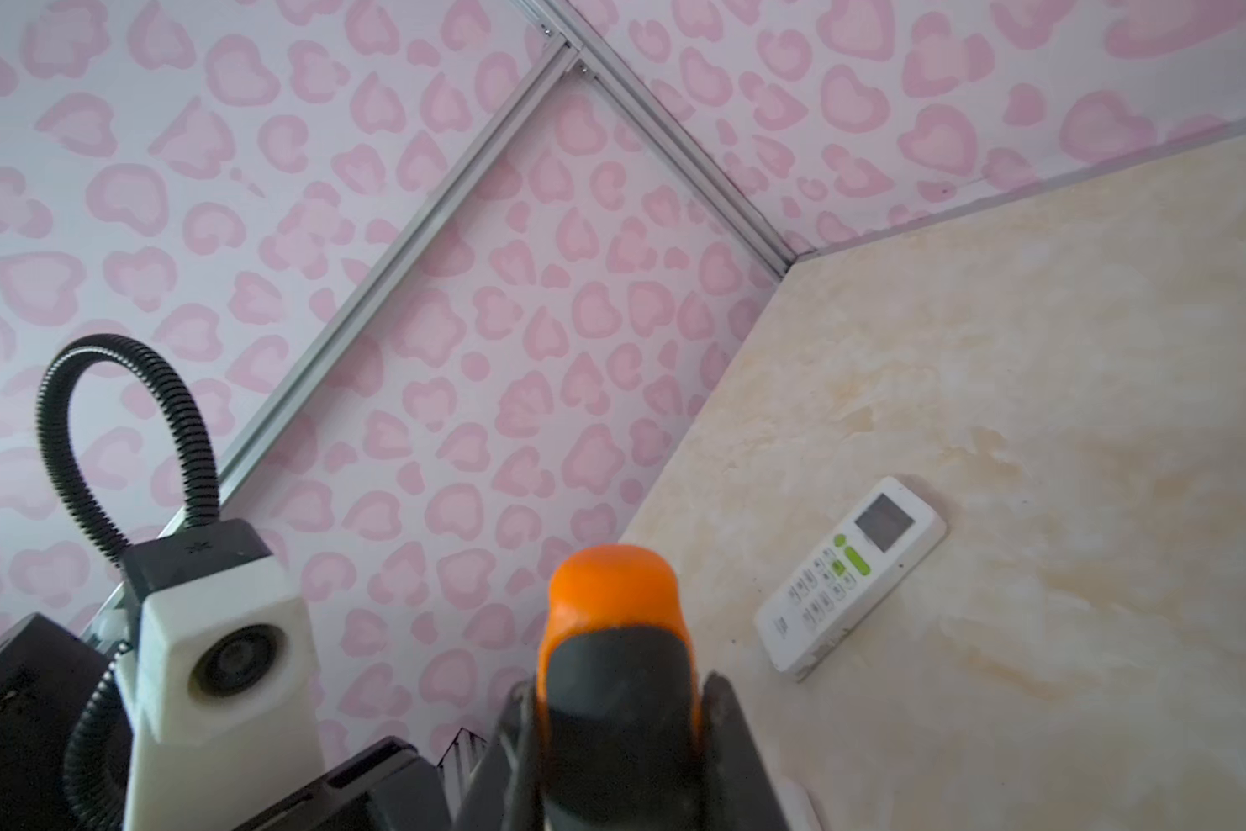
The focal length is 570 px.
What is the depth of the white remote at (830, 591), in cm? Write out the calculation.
Physical size ~ 13.7 cm
Opposite edges: (769, 654), (921, 500)
Size in pixels = sqrt((921 - 769)**2 + (654 - 500)**2) = 216 px
Distance from the camera = focal length * physical size / size in pixels = 570 * 13.7 / 216 = 36.2 cm
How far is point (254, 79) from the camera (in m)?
0.62
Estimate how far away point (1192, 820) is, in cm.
20.4
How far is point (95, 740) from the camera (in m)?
0.18
